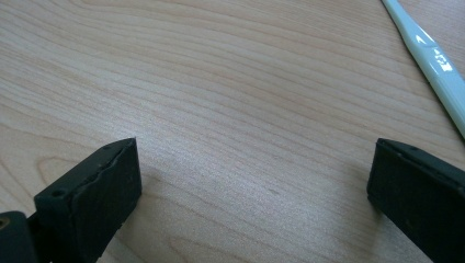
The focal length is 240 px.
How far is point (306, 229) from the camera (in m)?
0.089
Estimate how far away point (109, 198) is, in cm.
6.8
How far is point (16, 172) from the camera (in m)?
0.100
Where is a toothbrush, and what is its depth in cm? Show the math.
Pixel: (440, 70)
Endpoints: (422, 69), (445, 55)
Apparent span = sqrt((445 - 422)**2 + (69 - 55)**2) = 27 px
Real span ~ 1.3 cm
Depth = focal length * real span / apparent span = 240 * 1.3 / 27 = 11.6 cm
